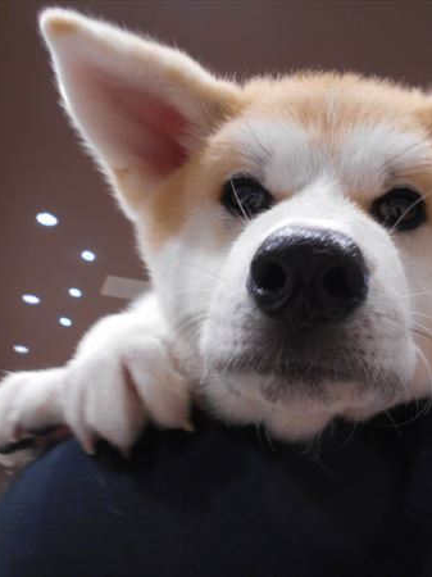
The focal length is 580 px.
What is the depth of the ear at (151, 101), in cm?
29.0
